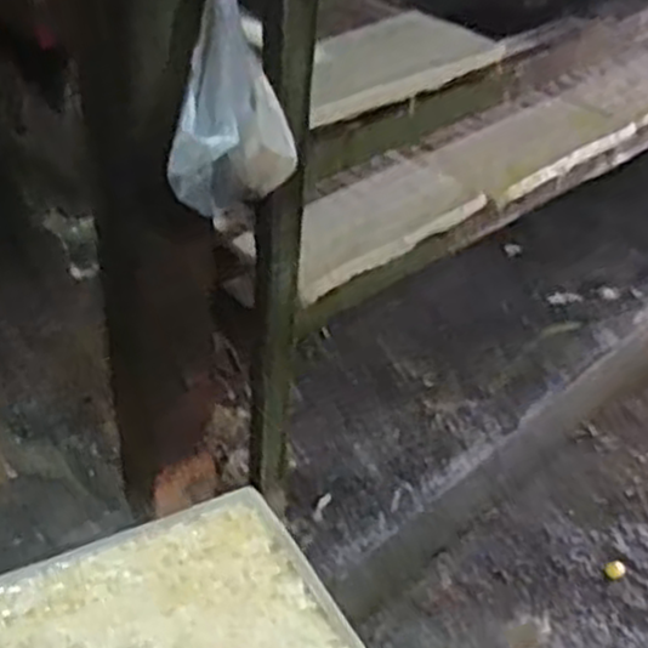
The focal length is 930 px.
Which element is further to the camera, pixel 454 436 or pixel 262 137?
pixel 454 436

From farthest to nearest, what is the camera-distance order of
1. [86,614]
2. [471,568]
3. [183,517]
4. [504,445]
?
1. [504,445]
2. [471,568]
3. [183,517]
4. [86,614]

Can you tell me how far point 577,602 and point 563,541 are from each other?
17.7 cm

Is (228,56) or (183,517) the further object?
(228,56)

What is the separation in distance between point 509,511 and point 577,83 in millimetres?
1165

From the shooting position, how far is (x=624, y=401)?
8.309 ft

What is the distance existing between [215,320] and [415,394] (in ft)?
3.149

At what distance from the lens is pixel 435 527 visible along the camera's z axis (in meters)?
2.172

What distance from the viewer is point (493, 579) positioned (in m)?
2.005

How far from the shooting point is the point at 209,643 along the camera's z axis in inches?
38.13

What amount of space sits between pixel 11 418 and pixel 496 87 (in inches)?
52.62

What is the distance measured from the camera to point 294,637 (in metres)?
0.984

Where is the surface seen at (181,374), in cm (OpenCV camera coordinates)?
(-27.9, 9.8, 179.4)

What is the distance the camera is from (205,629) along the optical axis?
3.219ft

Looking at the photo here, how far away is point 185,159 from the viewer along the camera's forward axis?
137.5 cm

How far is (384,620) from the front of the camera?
192.0cm

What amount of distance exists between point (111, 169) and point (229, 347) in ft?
1.497

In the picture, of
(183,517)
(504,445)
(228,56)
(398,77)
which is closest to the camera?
(183,517)

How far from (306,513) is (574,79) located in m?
1.364

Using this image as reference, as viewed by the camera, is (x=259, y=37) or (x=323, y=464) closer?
(x=259, y=37)

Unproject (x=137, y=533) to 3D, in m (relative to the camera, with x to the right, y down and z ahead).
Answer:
(-0.220, 0.247, 1.081)

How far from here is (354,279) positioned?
1821mm

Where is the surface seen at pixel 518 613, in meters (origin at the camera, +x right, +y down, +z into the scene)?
(0.380, 0.576, 1.938)
